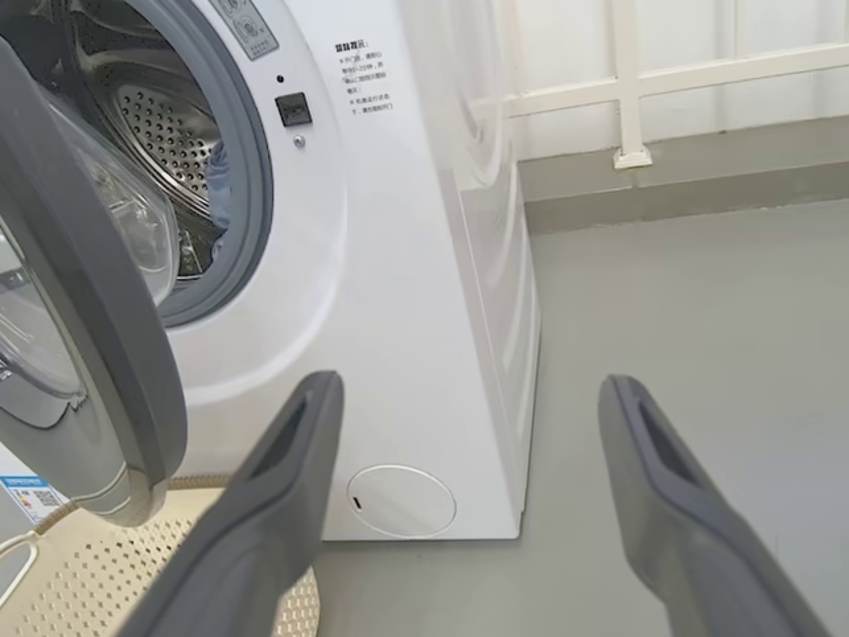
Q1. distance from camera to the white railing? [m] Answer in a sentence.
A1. From the viewpoint of this photo, the white railing is 1.127 meters away.

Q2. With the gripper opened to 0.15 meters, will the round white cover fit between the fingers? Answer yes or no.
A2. yes

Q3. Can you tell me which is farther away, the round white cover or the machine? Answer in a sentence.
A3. Of the round white cover and the machine, the one farther from the camera is the round white cover.

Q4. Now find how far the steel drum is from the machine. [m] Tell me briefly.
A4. Straight-line distance, the machine to the steel drum: 0.499 meters.

